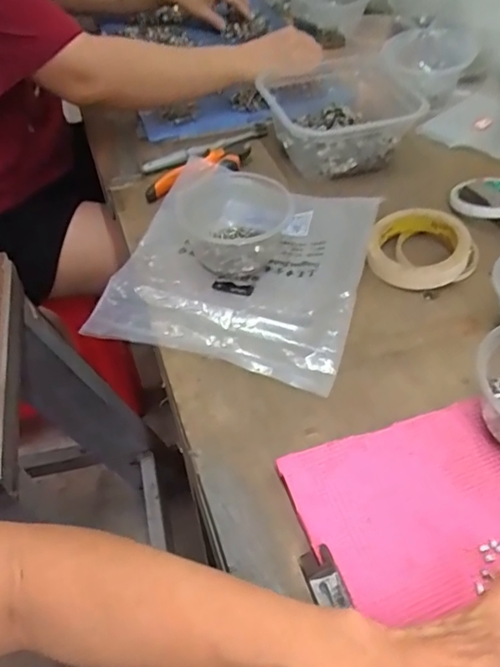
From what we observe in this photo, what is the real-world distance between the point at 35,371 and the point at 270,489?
0.447 m

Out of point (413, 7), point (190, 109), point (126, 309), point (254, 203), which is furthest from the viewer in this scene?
point (413, 7)

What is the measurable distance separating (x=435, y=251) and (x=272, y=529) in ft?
1.139

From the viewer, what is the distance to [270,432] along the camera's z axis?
1.470ft

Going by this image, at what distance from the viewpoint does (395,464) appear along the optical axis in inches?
16.30

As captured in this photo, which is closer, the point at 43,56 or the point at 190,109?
the point at 43,56

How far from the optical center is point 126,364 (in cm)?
126.1

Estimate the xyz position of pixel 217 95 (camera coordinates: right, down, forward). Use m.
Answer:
(-0.045, -0.326, 0.774)

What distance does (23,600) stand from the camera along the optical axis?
0.296m

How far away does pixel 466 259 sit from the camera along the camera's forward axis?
1.786 ft

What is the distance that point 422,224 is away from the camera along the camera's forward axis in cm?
59.0

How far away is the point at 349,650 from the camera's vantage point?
0.277 m

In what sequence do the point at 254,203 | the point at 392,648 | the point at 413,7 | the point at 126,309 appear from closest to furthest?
the point at 392,648, the point at 126,309, the point at 254,203, the point at 413,7

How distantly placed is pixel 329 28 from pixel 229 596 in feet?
3.018

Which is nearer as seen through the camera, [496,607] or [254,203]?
[496,607]

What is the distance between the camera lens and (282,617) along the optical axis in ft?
0.963

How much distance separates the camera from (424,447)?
42.3 centimetres

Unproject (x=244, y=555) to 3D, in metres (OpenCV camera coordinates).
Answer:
(-0.004, 0.152, 0.379)

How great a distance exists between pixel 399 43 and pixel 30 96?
51.5 cm

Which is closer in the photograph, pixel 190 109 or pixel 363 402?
pixel 363 402

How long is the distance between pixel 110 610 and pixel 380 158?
58.3 centimetres

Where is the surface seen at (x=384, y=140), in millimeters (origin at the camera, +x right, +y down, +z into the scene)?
(156, -224, 657)

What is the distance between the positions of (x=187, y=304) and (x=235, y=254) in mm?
74
